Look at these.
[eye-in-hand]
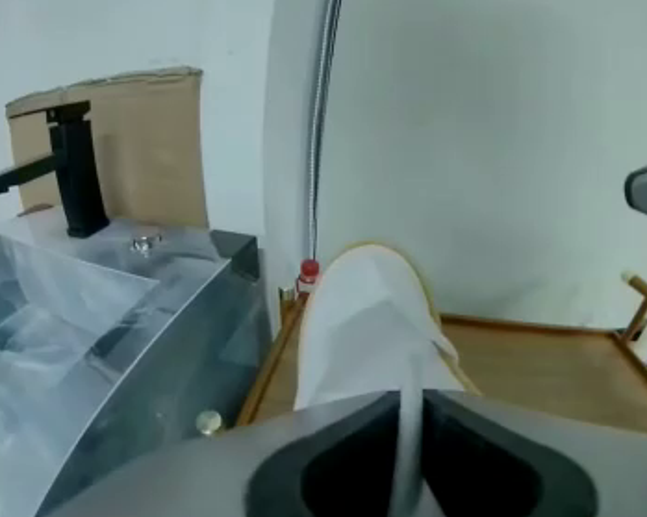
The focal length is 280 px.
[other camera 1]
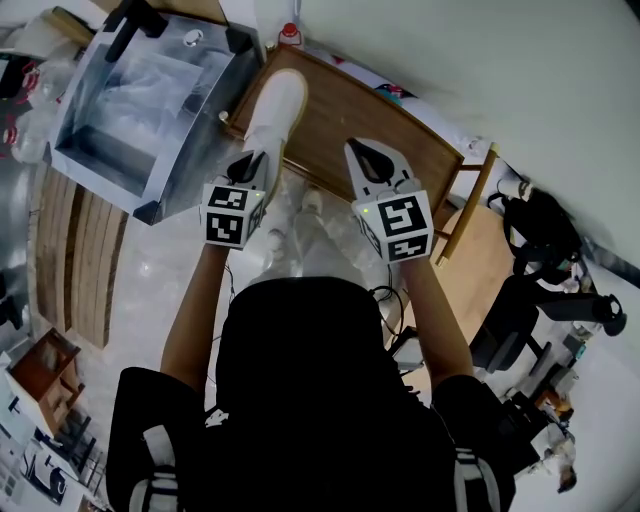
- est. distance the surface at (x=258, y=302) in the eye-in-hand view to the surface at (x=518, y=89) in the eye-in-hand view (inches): 22.0
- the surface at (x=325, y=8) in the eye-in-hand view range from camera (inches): 14.4
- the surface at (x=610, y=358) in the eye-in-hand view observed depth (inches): 12.7
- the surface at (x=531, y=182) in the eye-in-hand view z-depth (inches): 17.1
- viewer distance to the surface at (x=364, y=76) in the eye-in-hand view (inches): 16.6
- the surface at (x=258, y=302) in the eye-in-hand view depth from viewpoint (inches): 16.2
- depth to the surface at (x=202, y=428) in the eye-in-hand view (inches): 10.1
